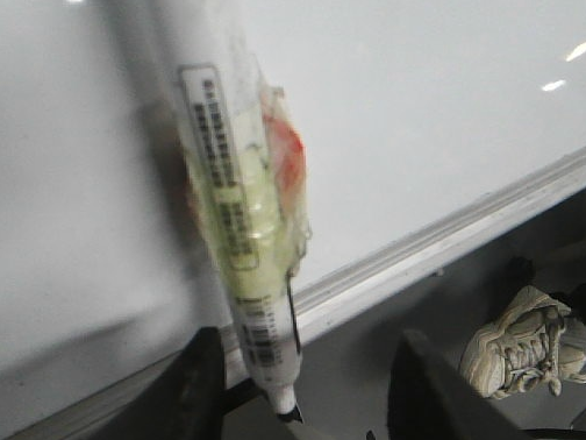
Find the distance between the surface at (422, 243) and the camera. No need to be exact. 0.19 meters.
How far is it from the surface at (262, 130) over to the surface at (434, 0)? No need to be exact. 0.06 meters.
Distance from camera to the surface at (44, 144): does it exceed 0.2 meters? Return a boolean. False
